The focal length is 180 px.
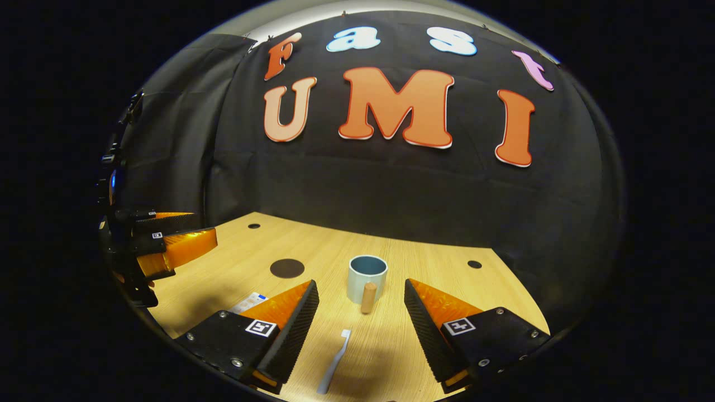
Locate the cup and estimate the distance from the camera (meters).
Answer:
[367,279], 0.303 meters

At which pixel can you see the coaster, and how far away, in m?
(287, 268), 0.424 m

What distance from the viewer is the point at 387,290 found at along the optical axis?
361mm

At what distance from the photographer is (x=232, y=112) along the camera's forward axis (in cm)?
62.0

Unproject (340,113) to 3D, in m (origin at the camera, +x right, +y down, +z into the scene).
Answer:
(-0.063, -0.379, 0.564)

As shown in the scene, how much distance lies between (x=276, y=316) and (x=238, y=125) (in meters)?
0.963

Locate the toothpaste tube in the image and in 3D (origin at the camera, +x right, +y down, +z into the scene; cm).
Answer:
[249,301], at (-22.3, 22.5, 27.0)

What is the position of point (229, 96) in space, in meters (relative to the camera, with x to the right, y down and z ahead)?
(-0.671, -0.645, 0.573)

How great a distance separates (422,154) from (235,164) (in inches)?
33.47

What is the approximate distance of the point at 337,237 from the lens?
65.3cm

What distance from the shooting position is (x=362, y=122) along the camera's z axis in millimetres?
557

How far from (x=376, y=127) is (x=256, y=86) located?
0.728 m

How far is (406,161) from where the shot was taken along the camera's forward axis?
0.572 metres

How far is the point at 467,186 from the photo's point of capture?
1.772ft

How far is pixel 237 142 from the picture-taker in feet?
2.273

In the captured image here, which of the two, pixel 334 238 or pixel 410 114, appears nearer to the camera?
pixel 410 114

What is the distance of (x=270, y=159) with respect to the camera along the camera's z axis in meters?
0.716

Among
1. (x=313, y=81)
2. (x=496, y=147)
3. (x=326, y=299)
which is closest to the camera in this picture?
(x=326, y=299)

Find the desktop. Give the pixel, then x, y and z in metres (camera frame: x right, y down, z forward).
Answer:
(425,268), at (0.188, 0.197, 0.449)

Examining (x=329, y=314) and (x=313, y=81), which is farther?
(x=313, y=81)

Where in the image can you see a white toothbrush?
(334, 362)

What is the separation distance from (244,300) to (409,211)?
596mm
